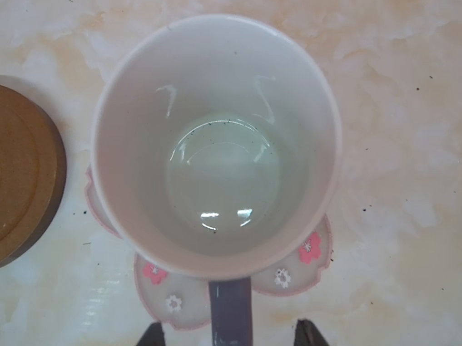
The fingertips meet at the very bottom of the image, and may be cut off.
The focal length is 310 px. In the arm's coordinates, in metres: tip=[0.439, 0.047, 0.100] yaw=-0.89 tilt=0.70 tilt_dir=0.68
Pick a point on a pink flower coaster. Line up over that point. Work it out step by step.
Pink flower coaster: at (175, 299)
Going straight down, the gripper lands at: (228, 334)
Gap right in the picture: about -0.029 m
Gap up in the picture: about -0.001 m
Picture right, in the arm's axes = (cos(yaw), sin(yaw)) = (cos(-0.89), sin(-0.89)) = (0.629, -0.777)
Picture up, in the arm's axes = (-sin(yaw), cos(yaw)) = (0.777, 0.629)
Move = gap right * picture right + gap up * picture up = -0.029 * (0.629, -0.777) + (-0.001) * (0.777, 0.629) = (-0.019, 0.022) m
Goal = tip + move = (0.439, 0.047) + (-0.019, 0.022) = (0.420, 0.069) m
Length of the move = sqrt((-0.019)^2 + 0.022^2) = 0.029 m
Lined up already (within 0.02 m)? 0.029 >= 0.02, so no
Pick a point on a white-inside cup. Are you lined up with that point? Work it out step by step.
White-inside cup: at (196, 68)
Going straight down, the gripper lands at: (228, 334)
Gap right in the picture: about -0.014 m
Gap up in the picture: about 0.097 m
Picture right, in the arm's axes = (cos(yaw), sin(yaw)) = (cos(-0.89), sin(-0.89)) = (0.629, -0.777)
Picture up, in the arm's axes = (-sin(yaw), cos(yaw)) = (0.777, 0.629)
Move = gap right * picture right + gap up * picture up = -0.014 * (0.629, -0.777) + 0.097 * (0.777, 0.629) = (0.067, 0.072) m
Goal = tip + move = (0.439, 0.047) + (0.067, 0.072) = (0.506, 0.119) m
Length of the move = sqrt(0.067^2 + 0.072^2) = 0.098 m
Lined up (within 0.02 m)? 0.098 >= 0.02, so no
